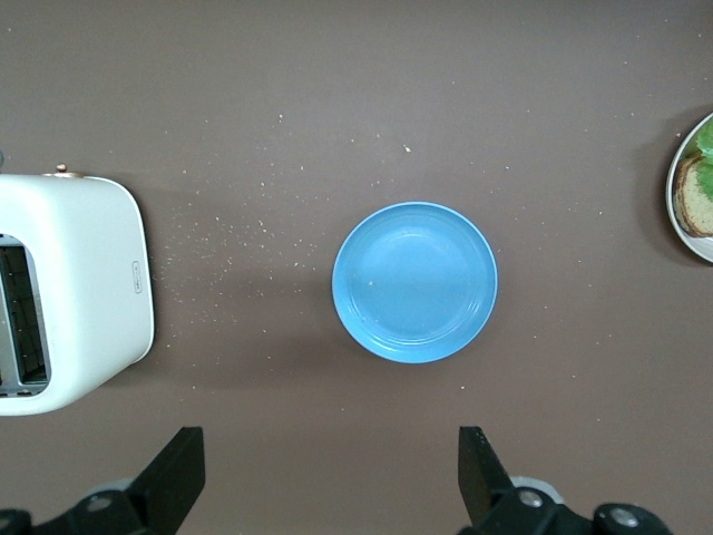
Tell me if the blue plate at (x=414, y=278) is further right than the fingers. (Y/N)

Y

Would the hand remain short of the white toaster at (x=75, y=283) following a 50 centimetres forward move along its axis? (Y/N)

N

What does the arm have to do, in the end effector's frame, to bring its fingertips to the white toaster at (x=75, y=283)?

left by 25.1 centimetres, then up by 3.2 centimetres, then forward by 23.0 centimetres

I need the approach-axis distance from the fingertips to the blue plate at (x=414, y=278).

37.4 centimetres

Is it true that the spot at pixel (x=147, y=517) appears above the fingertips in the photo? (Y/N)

N

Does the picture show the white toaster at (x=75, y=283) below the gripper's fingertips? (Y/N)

N

